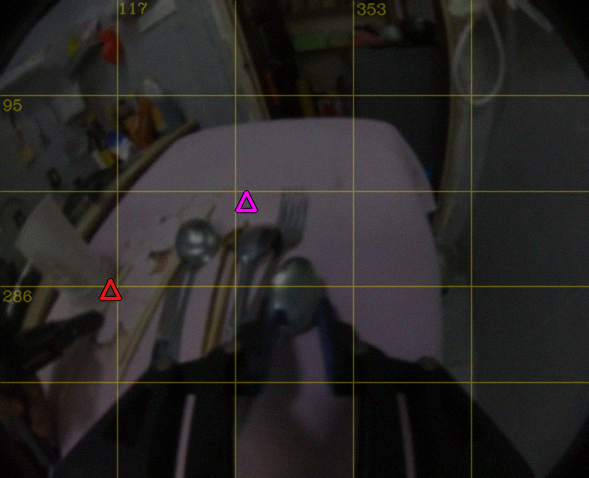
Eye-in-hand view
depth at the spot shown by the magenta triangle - 22.7cm
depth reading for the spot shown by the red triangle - 19.5cm
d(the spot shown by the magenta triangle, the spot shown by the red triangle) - 19.3cm
